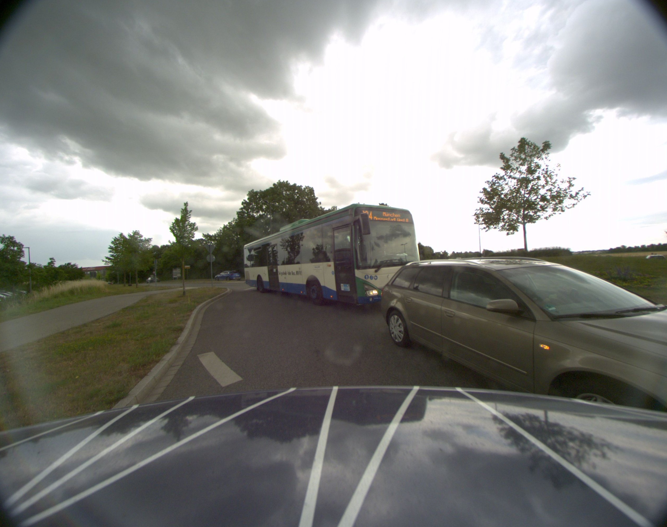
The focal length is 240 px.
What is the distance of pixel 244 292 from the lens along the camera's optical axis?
606 inches

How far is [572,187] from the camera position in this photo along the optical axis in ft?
44.1

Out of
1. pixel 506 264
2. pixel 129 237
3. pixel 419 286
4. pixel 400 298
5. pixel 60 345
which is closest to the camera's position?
pixel 419 286

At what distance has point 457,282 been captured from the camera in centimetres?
299

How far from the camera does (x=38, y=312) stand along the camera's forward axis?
1090 centimetres

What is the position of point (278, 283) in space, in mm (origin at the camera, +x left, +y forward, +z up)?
(2506, 10761, -916)

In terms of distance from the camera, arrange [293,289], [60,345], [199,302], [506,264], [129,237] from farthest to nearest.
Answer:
[129,237] > [506,264] > [199,302] > [293,289] > [60,345]

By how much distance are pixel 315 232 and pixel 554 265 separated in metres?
11.5

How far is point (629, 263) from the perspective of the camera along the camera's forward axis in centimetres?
1069

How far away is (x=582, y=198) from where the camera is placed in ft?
42.1

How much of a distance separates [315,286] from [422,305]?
521 centimetres

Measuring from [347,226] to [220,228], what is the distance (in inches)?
2204

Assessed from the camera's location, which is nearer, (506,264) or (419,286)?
(419,286)

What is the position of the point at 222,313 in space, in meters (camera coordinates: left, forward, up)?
(4.04, 8.71, -1.81)

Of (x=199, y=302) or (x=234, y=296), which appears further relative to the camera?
(x=234, y=296)

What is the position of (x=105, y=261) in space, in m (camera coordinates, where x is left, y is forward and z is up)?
(27.17, 28.72, 0.27)

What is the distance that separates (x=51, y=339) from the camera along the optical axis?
5951mm

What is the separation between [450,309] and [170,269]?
271 ft

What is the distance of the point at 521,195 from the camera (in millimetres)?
17096

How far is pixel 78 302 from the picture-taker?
1445 centimetres

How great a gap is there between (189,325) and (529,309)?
758 centimetres

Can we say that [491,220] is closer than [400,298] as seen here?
No

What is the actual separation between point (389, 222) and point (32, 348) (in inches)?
355
